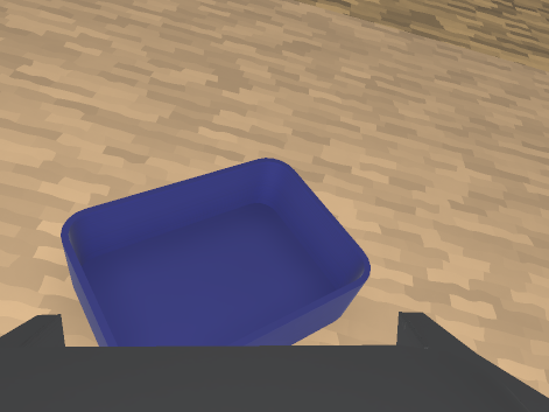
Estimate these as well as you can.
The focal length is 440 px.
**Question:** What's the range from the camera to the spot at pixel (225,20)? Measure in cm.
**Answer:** 70 centimeters.

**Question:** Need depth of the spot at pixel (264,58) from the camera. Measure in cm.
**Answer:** 65 centimeters.

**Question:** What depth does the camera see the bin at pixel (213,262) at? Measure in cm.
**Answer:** 39 centimeters.

